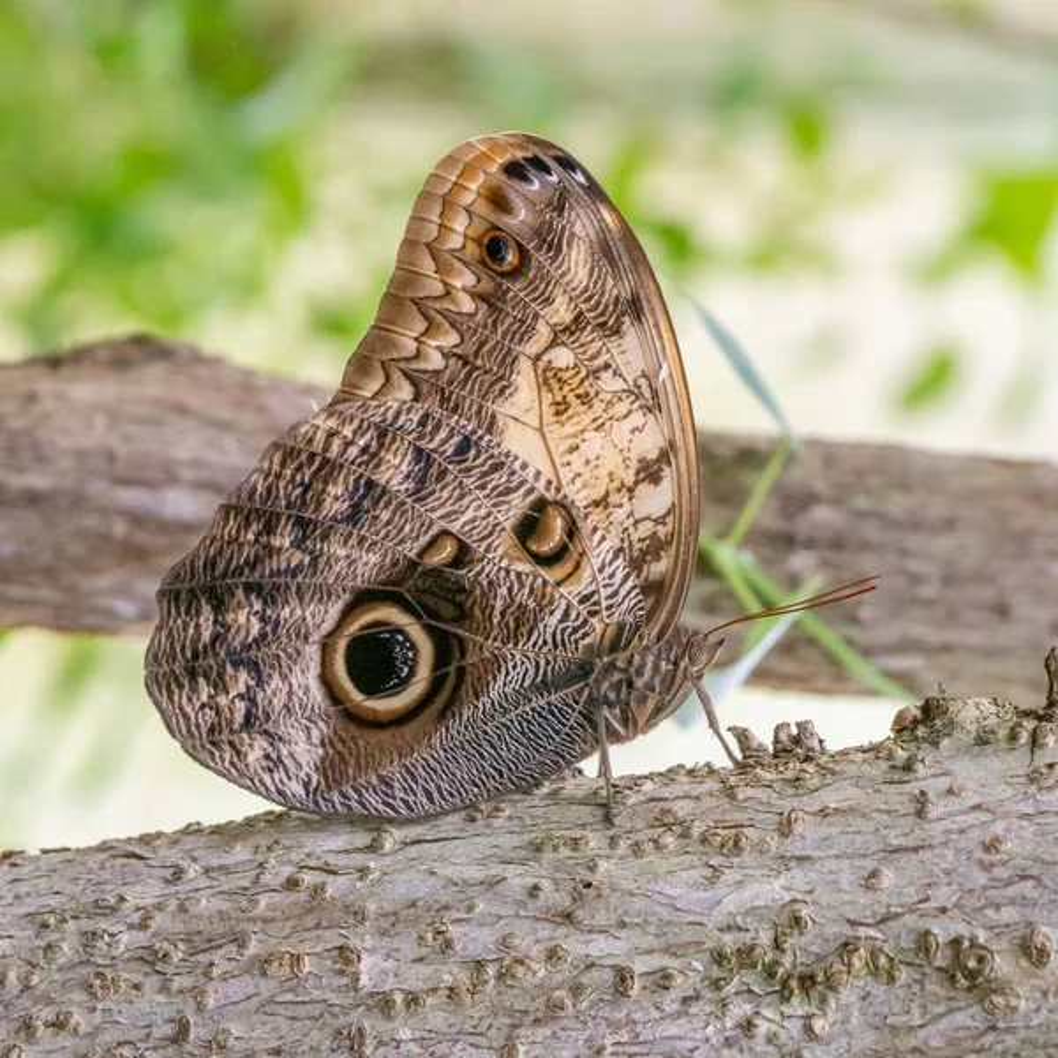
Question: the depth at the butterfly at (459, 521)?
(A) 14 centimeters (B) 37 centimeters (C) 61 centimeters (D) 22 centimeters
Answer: (D) 22 centimeters

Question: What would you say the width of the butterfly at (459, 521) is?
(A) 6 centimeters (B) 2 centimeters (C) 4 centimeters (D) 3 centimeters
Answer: (A) 6 centimeters

